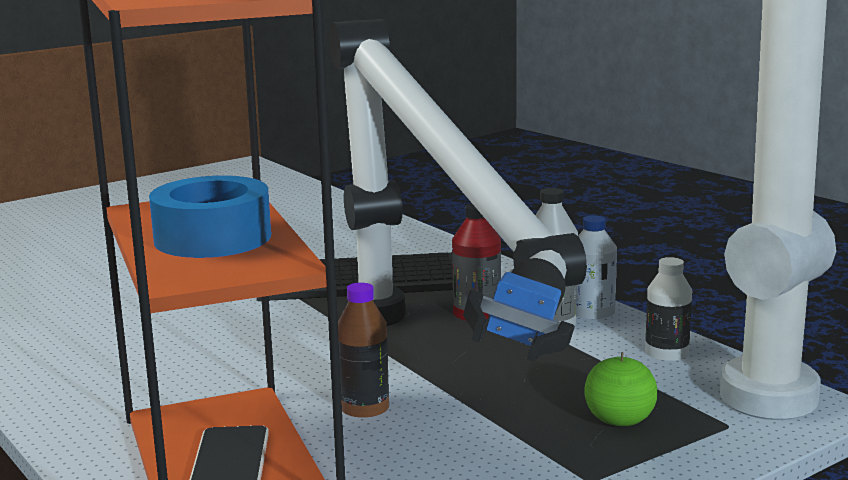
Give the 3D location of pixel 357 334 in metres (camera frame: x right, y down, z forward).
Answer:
(-0.074, 0.106, 1.328)

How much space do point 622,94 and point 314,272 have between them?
4655 mm

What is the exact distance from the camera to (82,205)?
2.18 m

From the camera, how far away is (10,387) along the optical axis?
57.36 inches

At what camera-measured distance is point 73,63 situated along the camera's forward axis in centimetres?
221.8

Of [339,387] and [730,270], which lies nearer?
[339,387]

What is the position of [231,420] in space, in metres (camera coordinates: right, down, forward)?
(-0.216, 0.203, 1.333)

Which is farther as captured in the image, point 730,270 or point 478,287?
point 478,287

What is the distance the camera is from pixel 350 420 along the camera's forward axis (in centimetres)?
135.6

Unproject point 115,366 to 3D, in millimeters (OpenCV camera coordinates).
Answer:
(-392, 161, 1509)

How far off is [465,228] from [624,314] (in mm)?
252

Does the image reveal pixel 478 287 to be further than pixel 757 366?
Yes

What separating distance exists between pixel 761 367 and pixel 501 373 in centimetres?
31.2

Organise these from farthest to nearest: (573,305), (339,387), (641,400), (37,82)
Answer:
1. (37,82)
2. (573,305)
3. (641,400)
4. (339,387)

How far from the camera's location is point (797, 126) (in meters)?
1.25

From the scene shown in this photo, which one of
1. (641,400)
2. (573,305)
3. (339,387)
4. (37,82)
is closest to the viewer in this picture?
(339,387)

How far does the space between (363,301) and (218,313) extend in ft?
1.33

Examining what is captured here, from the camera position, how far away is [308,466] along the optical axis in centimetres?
123.2

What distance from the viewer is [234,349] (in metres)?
1.55

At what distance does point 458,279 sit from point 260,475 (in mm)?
498

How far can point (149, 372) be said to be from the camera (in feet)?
3.40

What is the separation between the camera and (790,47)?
122.4 centimetres

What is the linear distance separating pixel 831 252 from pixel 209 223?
0.69 metres
